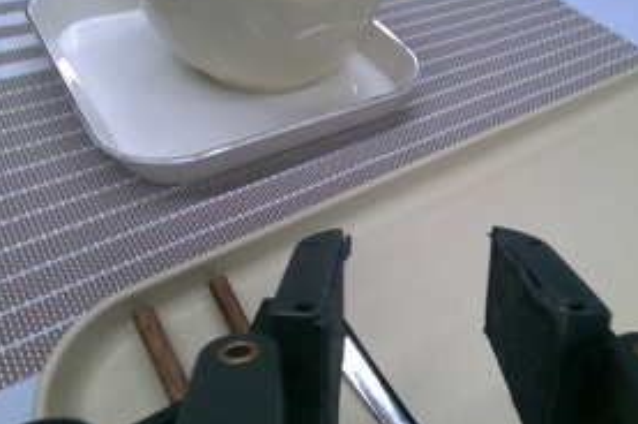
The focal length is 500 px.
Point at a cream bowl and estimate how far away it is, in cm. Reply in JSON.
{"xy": [263, 24], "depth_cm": 18.7}
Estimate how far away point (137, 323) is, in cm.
14.9
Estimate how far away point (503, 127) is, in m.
0.22
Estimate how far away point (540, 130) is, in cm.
24.1
